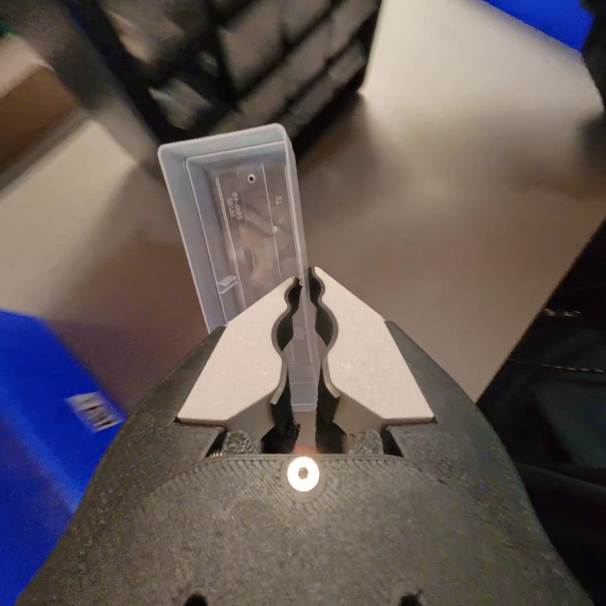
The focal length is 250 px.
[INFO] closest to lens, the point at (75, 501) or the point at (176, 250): The point at (75, 501)
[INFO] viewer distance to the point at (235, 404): 7 cm
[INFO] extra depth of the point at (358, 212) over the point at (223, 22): 15 cm
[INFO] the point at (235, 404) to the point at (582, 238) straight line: 42 cm
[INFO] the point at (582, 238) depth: 29 cm
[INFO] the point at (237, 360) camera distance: 8 cm
